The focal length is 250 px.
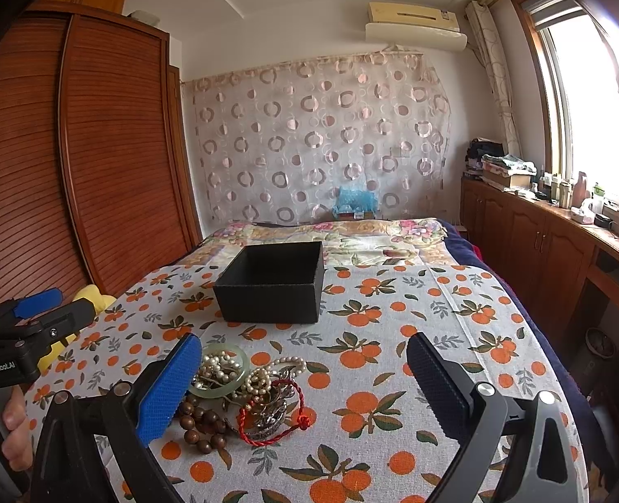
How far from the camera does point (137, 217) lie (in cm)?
98.4

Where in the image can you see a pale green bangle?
(220, 374)

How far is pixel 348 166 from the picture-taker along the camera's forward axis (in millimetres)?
2047

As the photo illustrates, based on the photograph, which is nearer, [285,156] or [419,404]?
[419,404]

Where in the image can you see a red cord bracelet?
(273, 415)

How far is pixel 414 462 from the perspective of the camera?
4.99 inches

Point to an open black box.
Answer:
[271, 282]

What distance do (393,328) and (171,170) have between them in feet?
4.582

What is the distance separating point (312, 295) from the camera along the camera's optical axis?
281 mm

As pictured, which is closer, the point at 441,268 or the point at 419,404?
the point at 419,404

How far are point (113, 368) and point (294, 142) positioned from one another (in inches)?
81.51

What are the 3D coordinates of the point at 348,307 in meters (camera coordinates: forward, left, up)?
(0.322, -0.050, -0.073)

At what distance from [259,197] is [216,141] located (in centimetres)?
67.7

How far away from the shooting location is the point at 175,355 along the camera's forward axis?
80 millimetres

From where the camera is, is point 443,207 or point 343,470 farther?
point 443,207

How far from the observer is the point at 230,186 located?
2.209m

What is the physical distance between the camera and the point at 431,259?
102.2cm

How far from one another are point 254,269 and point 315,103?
192.1cm

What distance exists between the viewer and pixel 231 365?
0.235 m

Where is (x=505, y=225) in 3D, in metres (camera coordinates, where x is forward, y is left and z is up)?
(1.282, -1.284, 0.194)
